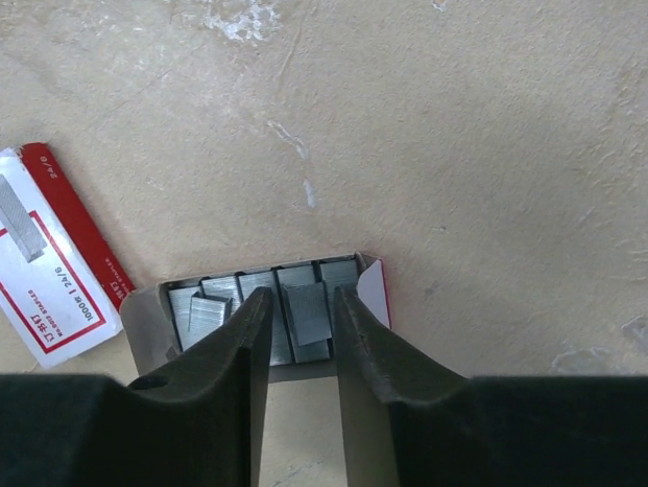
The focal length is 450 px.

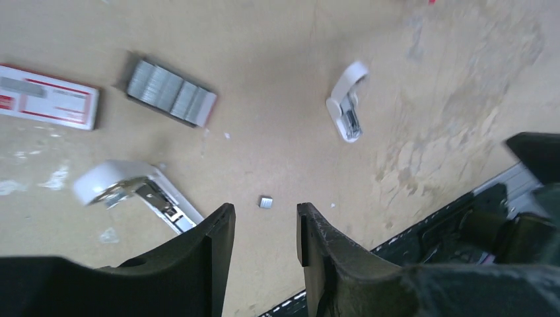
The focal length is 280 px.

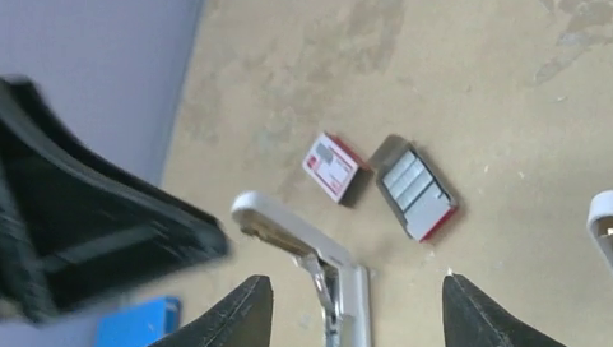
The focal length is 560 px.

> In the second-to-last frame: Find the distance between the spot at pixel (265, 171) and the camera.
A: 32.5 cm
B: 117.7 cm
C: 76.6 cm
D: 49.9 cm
A
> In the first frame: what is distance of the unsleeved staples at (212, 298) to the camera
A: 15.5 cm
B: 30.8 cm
A
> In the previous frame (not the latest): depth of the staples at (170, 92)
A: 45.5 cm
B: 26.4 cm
B
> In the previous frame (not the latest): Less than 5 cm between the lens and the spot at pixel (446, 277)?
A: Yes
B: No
A
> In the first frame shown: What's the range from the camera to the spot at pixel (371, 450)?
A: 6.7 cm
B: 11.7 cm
A
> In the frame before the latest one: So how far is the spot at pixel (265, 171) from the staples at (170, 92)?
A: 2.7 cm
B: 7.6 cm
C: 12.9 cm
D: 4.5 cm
C
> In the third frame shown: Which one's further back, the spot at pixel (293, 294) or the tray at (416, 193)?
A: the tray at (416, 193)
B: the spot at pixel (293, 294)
B
